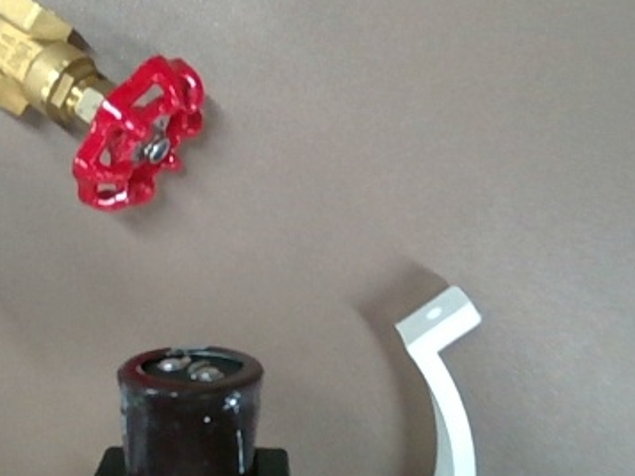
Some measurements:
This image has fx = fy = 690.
<question>What's the distance to the point at (614, 93) from the camera position, in centimeters? Answer in JSON.</question>
<answer>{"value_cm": 24.6}</answer>
<question>What's the distance to the dark brown electrolytic capacitor at (189, 414) from the camera position, in centimeters? Answer in JSON.</question>
<answer>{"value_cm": 12.6}</answer>
<question>What's the distance to the point at (423, 284) from the camera position, in centimeters? Answer in JSON.</question>
<answer>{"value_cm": 24.9}</answer>
<question>What's the distance to the point at (470, 457) from the camera position, in centimeters? Answer in JSON.</question>
<answer>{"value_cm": 23.2}</answer>
<question>What's the distance to the point at (32, 172) from the camera position, in centimeters? Answer in JSON.</question>
<answer>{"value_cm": 23.1}</answer>
